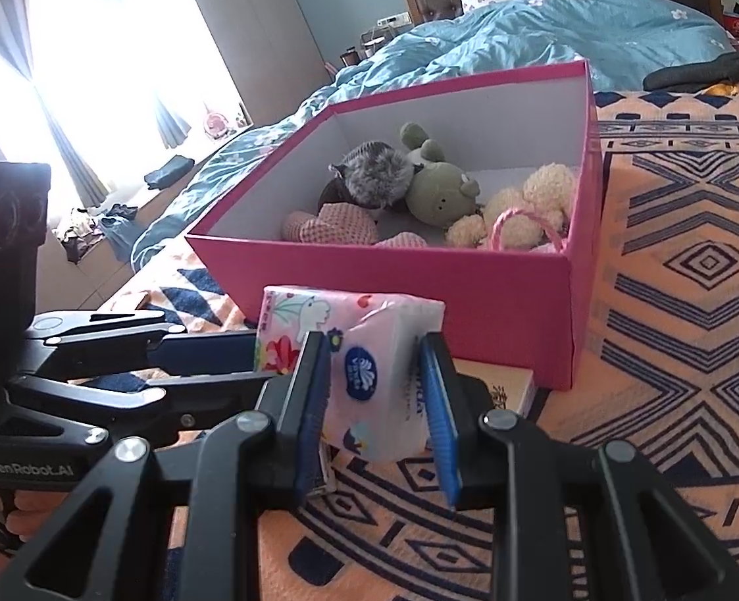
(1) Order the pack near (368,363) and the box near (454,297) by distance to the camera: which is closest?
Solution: It looks like the pack is nearer.
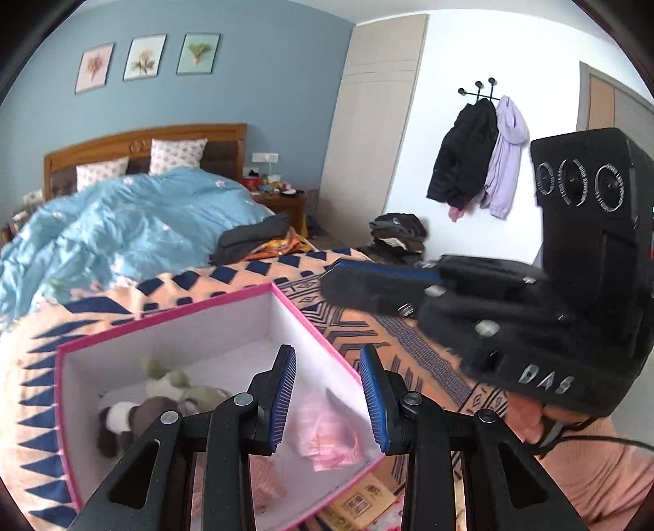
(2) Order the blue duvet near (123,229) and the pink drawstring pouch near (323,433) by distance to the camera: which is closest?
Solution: It looks like the pink drawstring pouch is nearer.
